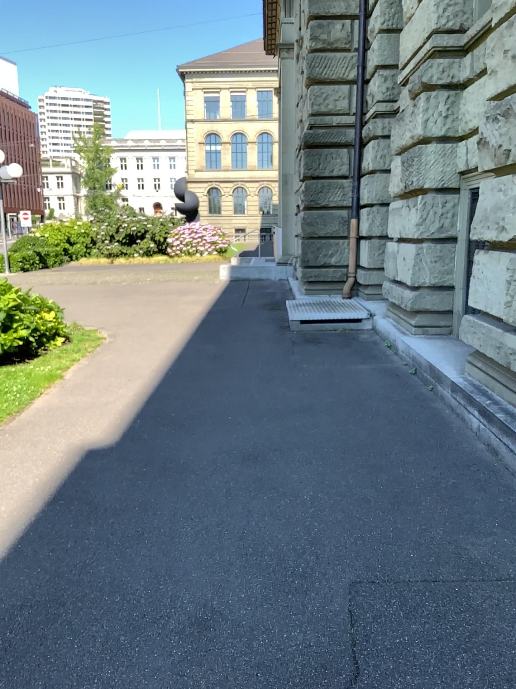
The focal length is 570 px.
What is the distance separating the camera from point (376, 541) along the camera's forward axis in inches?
106

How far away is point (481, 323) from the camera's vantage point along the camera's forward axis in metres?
4.35

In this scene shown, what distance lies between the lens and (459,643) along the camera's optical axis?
206cm

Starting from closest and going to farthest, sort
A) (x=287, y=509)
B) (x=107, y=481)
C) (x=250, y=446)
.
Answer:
(x=287, y=509), (x=107, y=481), (x=250, y=446)

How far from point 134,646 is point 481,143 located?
12.9 feet

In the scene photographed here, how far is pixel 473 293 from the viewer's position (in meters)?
4.53

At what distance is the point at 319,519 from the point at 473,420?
1728mm

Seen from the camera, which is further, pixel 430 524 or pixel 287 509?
pixel 287 509

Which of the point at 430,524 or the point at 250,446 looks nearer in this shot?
the point at 430,524

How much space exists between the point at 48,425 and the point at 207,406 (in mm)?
1201

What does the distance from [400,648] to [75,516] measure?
5.64 ft

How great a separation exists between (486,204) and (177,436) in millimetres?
2798

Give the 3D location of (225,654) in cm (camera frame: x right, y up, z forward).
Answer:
(-11, -112, 203)

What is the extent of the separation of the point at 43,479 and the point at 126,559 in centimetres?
105

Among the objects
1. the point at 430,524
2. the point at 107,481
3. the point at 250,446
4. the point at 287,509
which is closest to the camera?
the point at 430,524

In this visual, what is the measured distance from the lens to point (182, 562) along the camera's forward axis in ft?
8.38

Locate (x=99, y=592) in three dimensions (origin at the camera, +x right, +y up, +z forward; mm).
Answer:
(-646, -1045, 2359)

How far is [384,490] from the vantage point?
3.19m

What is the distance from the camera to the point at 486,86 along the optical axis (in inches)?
164

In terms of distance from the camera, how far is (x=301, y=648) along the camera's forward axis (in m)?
2.06

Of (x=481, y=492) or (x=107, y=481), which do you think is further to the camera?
(x=107, y=481)

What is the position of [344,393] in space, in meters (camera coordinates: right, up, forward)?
(0.73, -0.47, 4.82)

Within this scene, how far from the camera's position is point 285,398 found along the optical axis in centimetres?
474
